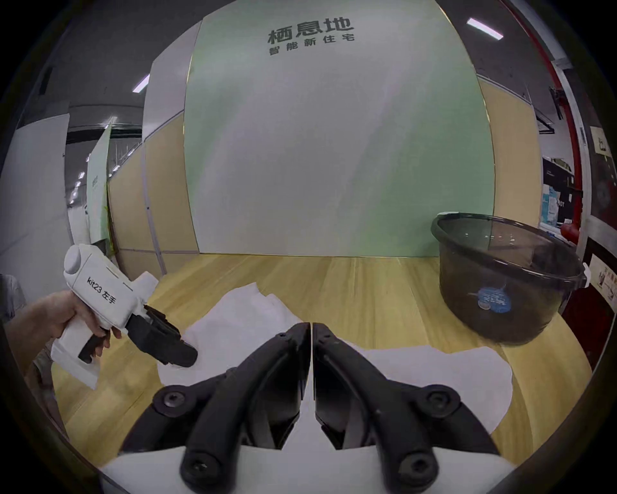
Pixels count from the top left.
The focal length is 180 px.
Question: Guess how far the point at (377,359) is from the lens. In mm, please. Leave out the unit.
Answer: 215

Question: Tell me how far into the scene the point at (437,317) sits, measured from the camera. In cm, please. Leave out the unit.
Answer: 26.5

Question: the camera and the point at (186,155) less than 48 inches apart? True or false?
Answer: True

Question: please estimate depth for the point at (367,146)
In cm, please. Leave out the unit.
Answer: 44.1

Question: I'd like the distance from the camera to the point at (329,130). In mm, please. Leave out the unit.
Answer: 451

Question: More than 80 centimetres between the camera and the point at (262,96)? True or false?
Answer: False

